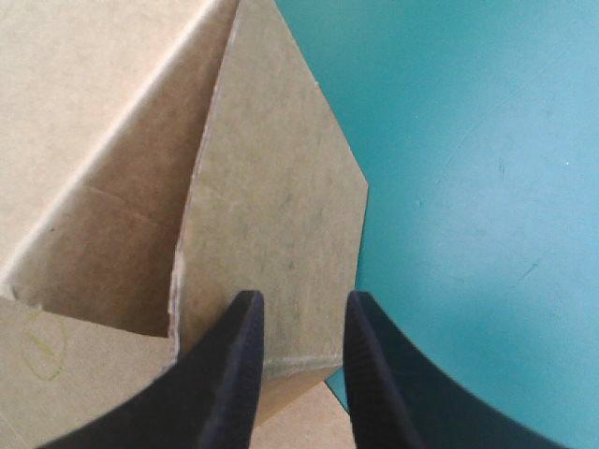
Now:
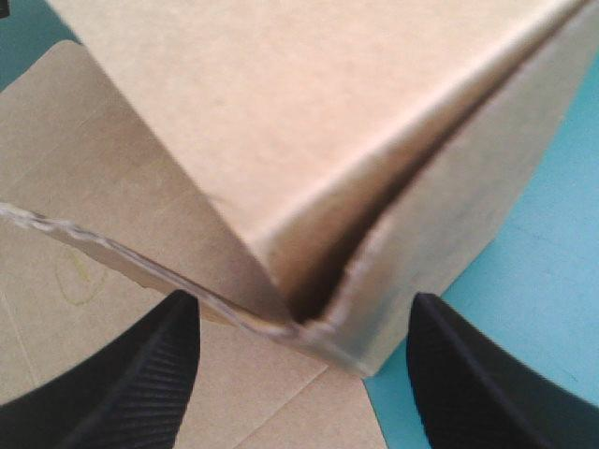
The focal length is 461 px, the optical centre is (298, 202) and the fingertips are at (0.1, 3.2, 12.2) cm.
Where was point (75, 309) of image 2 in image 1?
[50, 383]
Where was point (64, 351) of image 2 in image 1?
[52, 425]
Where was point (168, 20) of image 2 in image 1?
out of view
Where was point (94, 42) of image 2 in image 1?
out of view
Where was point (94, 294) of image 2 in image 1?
[61, 364]
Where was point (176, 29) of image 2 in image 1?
out of view
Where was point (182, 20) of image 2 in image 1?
out of view
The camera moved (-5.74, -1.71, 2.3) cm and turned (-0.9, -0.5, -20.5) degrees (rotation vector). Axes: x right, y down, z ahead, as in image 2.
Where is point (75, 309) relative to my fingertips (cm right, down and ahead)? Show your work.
Same point in image 1: (50, 383)
Lens distortion: small
Corrected for the turn = (50, 383) rotated by (0.9, 0.5, 20.5) degrees = (10, 278)
Shift in x = 10 − 75 = -65 px
Pixels from centre = 10 − 298 = -288 px
Depth = (focal length × move right − pixels from centre × move ahead) ÷ shift = (461 × (-5.74) − (-288) × 2.3) ÷ (-65) = (-2646.14 − (-662.4)) ÷ (-65) = -1983.74 ÷ (-65) = 30.5 cm
Right of the camera ≈ -14.6 cm
Down from the camera ≈ 7.0 cm
From the fingertips = (right, down, depth) − fingertips = (-14.6, 7.0, 30.5) − (0.1, 3.2, 12.2) = (-14.7, 3.8, 18.3) cm
Is that point where the fingertips would close? no
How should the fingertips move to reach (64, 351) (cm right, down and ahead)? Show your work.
Same point in image 1: (52, 425)
Lens distortion: small
Corrected for the turn = (52, 425) rotated by (0.9, 0.5, 20.5) degrees = (-2, 317)
Shift in x = -2 − 64 = -66 px
Pixels from centre = -2 − 298 = -300 px
Depth = (focal length × move right − pixels from centre × move ahead) ÷ shift = (461 × (-5.74) − (-300) × 2.3) ÷ (-66) = (-2646.14 − (-690)) ÷ (-66) = -1956.14 ÷ (-66) = 29.6 cm
Right of the camera ≈ -14.8 cm
Down from the camera ≈ 9.5 cm
From the fingertips = (right, down, depth) − fingertips = (-14.8, 9.5, 29.6) − (0.1, 3.2, 12.2) = (-14.9, 6.3, 17.4) cm
Is that point where the fingertips would close? no
